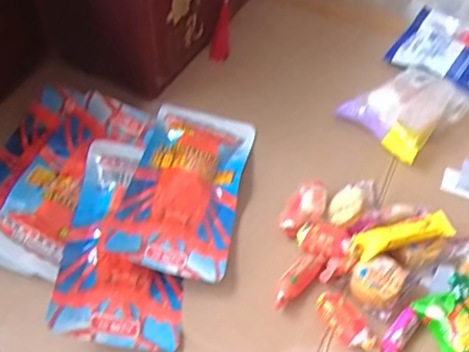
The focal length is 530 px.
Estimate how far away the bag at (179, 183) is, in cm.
48.9
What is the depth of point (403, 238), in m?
0.432
